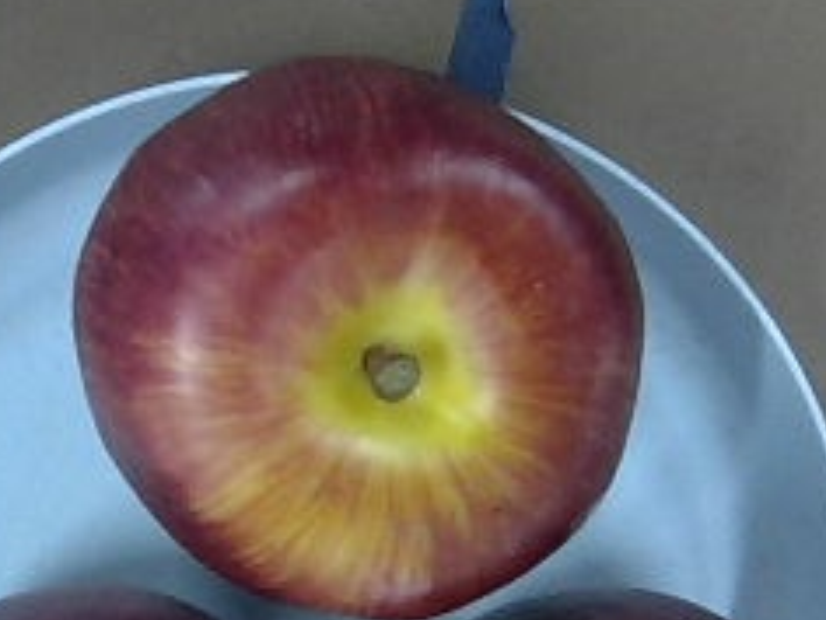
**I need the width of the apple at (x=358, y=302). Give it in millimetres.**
76 mm

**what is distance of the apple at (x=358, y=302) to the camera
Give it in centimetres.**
20.2 cm

